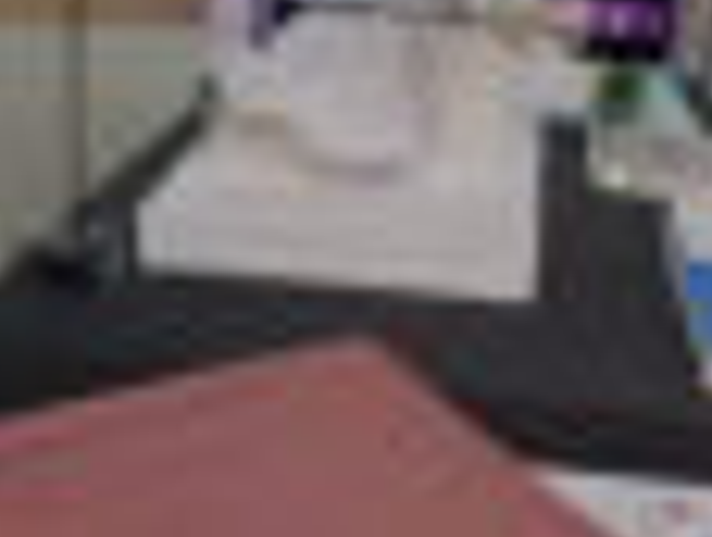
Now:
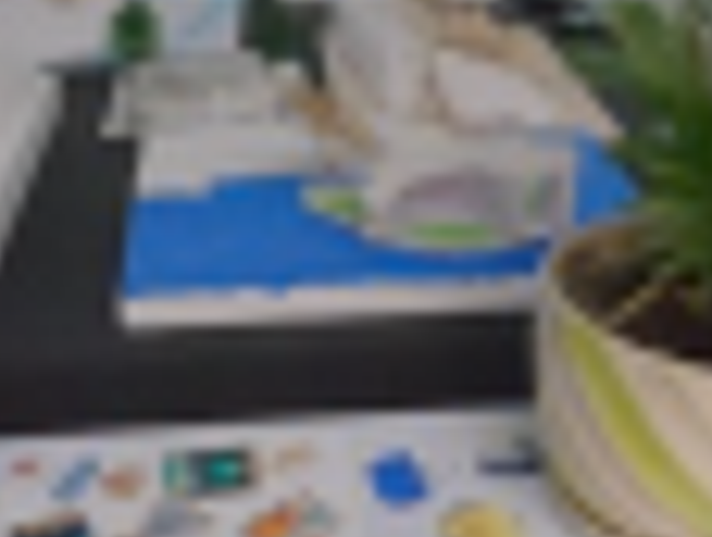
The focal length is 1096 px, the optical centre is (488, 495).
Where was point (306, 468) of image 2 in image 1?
out of view
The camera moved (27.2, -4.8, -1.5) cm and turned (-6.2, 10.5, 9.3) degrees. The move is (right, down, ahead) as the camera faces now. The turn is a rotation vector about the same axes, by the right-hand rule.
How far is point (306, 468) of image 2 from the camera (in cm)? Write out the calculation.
Same point in image 1: out of view, so can't triangulate
Estimated depth ~ 65.2 cm
